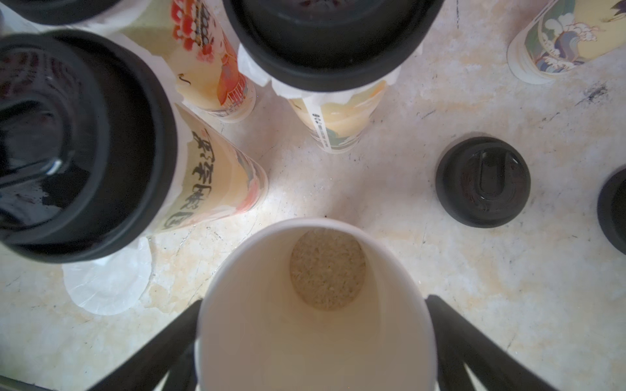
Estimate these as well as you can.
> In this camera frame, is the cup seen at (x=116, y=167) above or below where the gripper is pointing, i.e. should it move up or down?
For pointing at the cup seen at (x=116, y=167), the required shift in the wrist image is up.
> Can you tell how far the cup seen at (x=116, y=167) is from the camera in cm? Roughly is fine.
In this image, the depth of the cup seen at (x=116, y=167) is roughly 8 cm.
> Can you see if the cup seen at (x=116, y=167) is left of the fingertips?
yes
